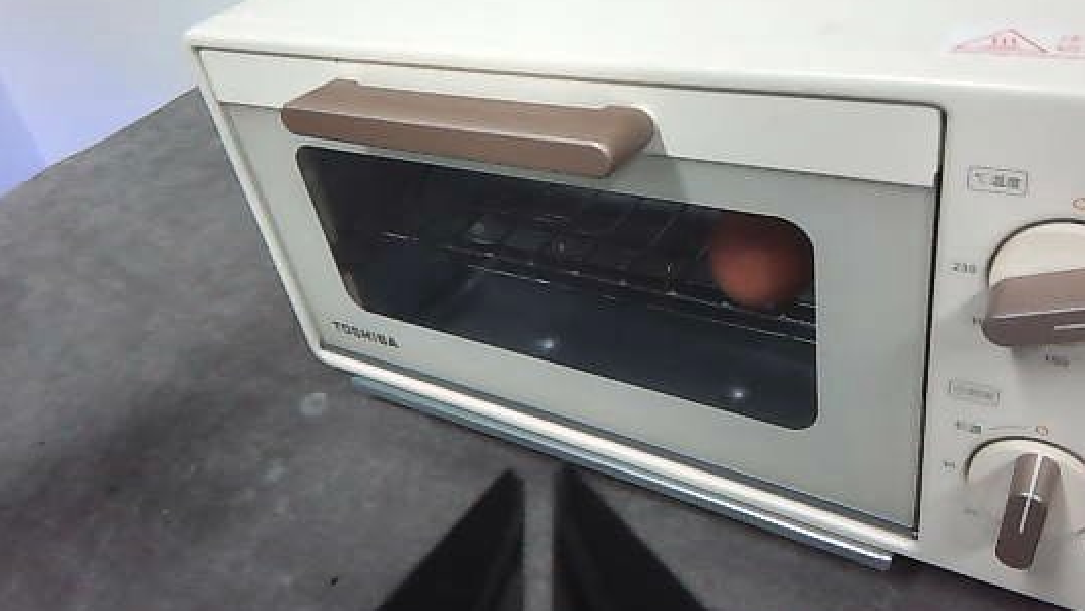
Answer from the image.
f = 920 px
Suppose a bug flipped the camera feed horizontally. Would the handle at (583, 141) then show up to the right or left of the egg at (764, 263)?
right

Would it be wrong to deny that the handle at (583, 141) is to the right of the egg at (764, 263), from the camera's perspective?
no

